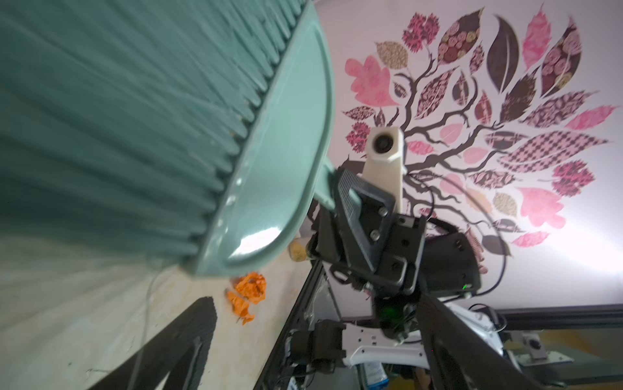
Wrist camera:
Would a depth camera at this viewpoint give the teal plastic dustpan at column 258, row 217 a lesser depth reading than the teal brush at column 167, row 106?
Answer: no
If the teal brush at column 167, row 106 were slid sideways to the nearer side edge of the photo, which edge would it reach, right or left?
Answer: left
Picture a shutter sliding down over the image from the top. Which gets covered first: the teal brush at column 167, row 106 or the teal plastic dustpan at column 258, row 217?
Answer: the teal brush
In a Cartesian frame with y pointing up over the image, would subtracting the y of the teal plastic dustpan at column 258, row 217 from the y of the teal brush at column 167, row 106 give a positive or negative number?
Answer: positive
